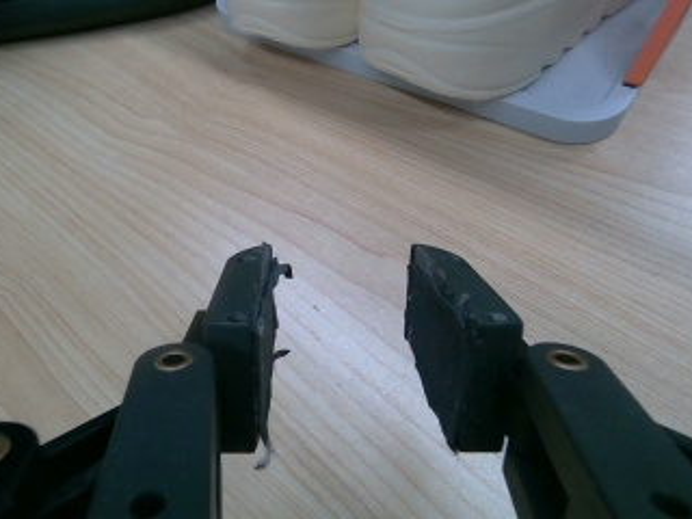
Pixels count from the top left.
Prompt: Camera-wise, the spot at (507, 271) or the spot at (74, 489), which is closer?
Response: the spot at (74, 489)

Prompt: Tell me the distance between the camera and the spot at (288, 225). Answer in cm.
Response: about 20.3 cm

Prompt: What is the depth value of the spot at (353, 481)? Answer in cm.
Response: about 14.7 cm

